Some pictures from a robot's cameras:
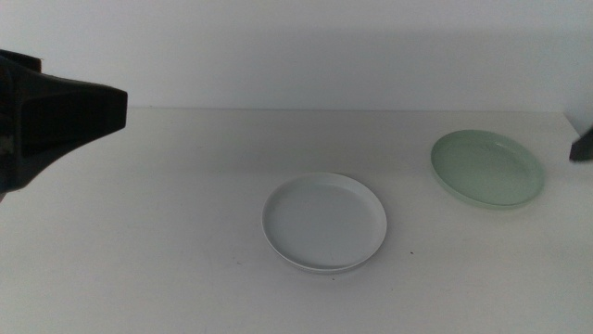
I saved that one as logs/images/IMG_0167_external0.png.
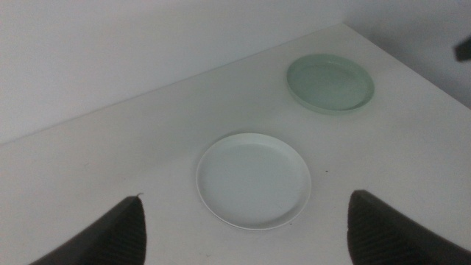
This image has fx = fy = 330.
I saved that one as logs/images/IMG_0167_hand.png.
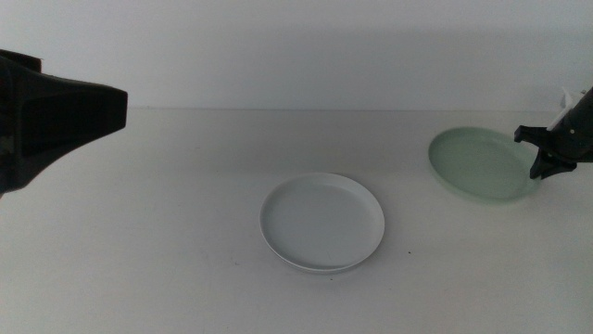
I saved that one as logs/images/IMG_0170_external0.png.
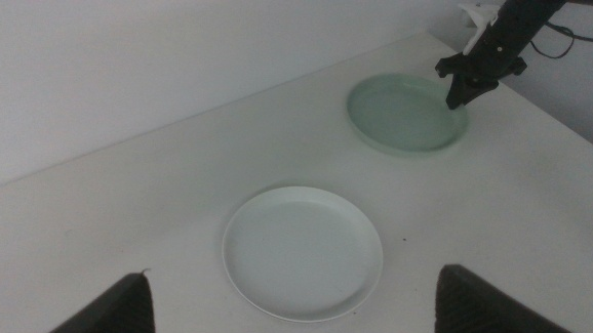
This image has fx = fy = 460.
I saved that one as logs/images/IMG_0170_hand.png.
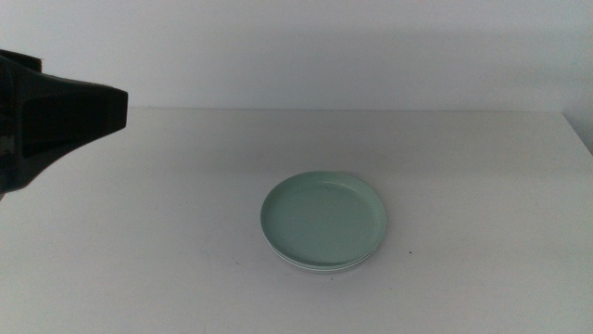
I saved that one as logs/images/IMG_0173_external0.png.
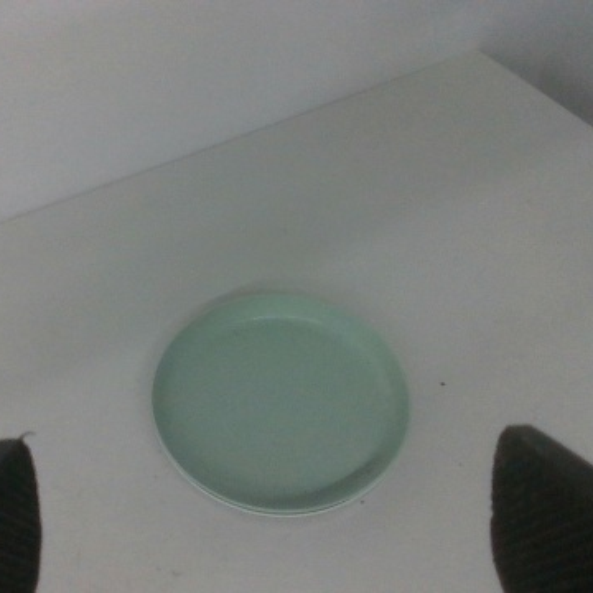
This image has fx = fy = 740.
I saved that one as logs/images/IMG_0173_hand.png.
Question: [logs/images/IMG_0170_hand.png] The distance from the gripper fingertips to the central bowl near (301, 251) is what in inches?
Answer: approximately 17.5 inches

